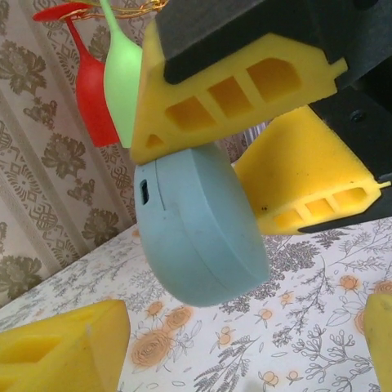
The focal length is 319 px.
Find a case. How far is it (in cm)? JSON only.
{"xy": [197, 236], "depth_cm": 7.6}
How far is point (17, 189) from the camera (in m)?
0.466
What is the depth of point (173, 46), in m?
0.068
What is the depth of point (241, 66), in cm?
6.7
